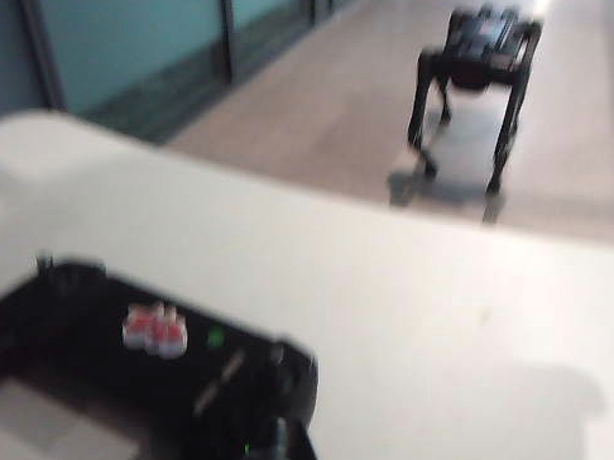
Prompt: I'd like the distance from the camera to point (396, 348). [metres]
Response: 0.397 metres or so.

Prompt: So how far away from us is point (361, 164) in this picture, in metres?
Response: About 2.043 metres from the camera.

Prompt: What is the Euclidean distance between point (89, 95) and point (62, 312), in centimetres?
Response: Best guess: 153.2 centimetres.

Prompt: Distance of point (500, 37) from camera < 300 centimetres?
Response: yes

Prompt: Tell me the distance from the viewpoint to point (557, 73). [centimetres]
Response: About 274.8 centimetres from the camera.

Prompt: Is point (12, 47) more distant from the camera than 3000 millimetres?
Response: no

